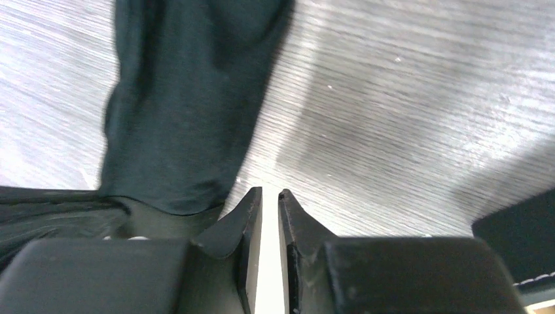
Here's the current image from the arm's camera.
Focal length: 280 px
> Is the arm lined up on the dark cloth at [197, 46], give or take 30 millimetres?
no
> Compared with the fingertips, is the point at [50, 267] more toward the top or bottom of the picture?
bottom
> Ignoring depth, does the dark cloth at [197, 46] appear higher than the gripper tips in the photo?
yes
